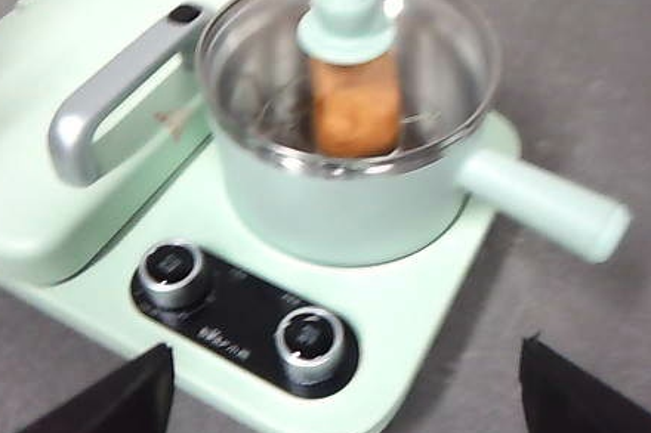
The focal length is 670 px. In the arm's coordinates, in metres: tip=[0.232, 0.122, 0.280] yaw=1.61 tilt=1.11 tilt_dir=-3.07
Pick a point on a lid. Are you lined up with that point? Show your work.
Lid: pixel (332, 12)
Where the gripper would land if lowered vertically: below the image
Error right in the image: about -0.012 m
Error up in the image: about 0.221 m
Image right, in the arm's axes = (cos(yaw), sin(yaw)) = (cos(1.61), sin(1.61)) = (-0.039, 0.999)
Image up, in the arm's axes = (-sin(yaw), cos(yaw)) = (-0.999, -0.039)
Move = error right * image right + error up * image up = -0.012 * (-0.039, 0.999) + 0.221 * (-0.999, -0.039) = (-0.220, -0.021) m
New position = tip + move = (0.232, 0.122) + (-0.220, -0.021) = (0.012, 0.101) m
Length of the move = sqrt((-0.220)^2 + (-0.021)^2) = 0.221 m
Lined up (within 0.02 m)? 0.221 >= 0.02, so no
